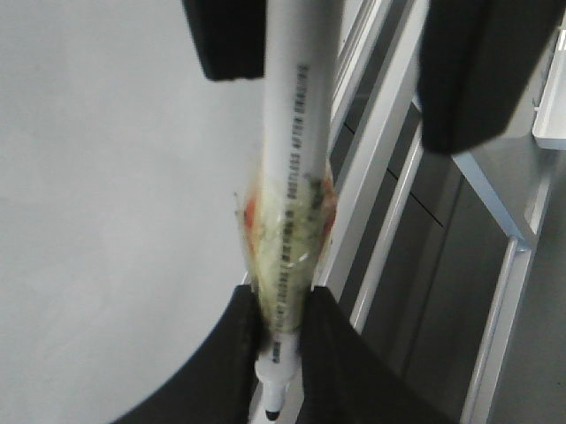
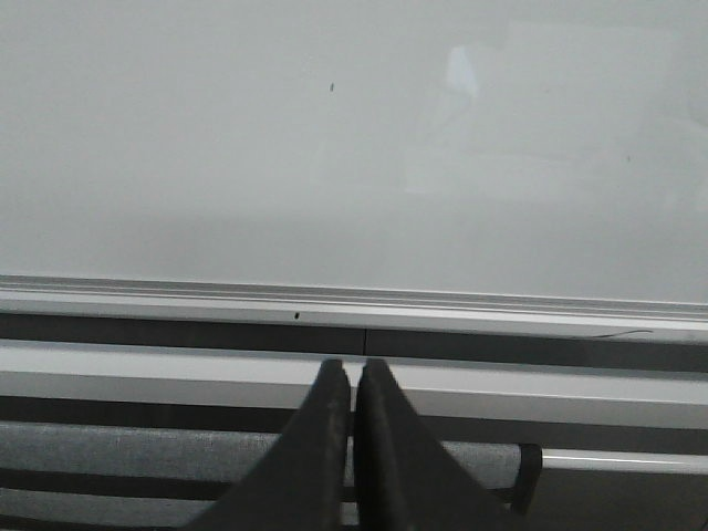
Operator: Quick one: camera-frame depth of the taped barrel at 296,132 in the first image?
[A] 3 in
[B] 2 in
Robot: A
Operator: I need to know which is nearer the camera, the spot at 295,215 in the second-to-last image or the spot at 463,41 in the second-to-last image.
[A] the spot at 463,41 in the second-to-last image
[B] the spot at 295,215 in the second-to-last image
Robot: A
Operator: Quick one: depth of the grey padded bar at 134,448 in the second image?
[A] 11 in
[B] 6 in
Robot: A
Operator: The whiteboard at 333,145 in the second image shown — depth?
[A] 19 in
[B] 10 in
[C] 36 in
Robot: B
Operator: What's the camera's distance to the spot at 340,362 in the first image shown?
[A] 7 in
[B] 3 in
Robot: B
